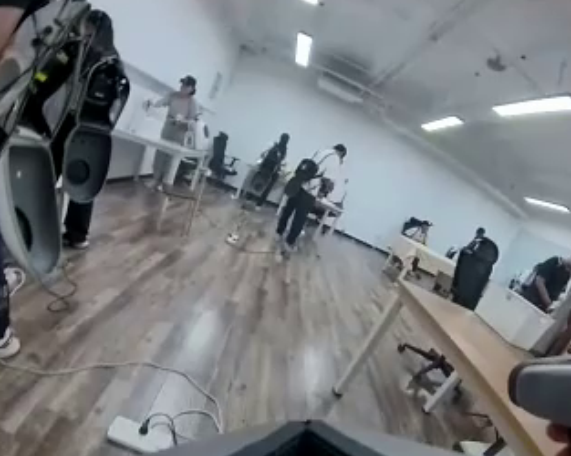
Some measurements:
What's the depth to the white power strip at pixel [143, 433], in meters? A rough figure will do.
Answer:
0.7
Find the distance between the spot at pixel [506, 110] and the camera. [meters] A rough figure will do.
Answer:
2.5
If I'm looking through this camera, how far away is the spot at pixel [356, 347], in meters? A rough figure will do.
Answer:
1.9
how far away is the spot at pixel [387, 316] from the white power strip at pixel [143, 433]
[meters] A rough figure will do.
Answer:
1.1
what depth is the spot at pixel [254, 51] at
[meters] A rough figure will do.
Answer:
5.4
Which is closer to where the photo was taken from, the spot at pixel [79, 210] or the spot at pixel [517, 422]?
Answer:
spot at pixel [517, 422]
